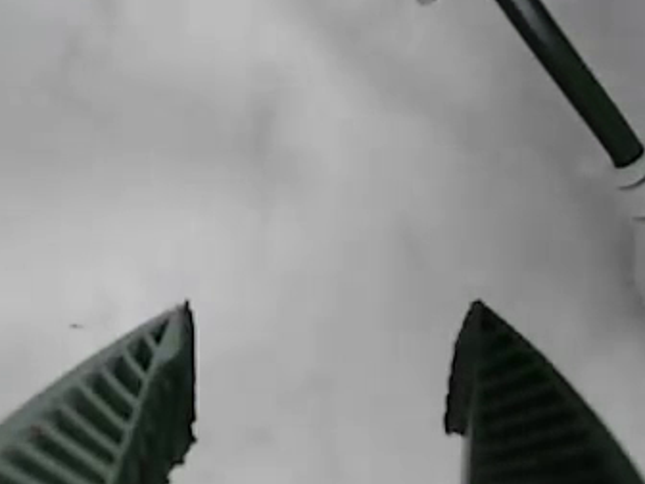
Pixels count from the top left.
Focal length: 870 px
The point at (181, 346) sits 12.0cm from the camera.
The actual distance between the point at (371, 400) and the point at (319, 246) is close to 3.0cm.
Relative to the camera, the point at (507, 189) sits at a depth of 14.6cm.
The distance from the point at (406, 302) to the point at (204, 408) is 3.9cm.
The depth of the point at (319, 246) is 14.6cm.
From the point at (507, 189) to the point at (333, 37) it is 3.8cm.
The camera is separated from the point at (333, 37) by 13.4cm.
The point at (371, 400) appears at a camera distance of 15.7cm.
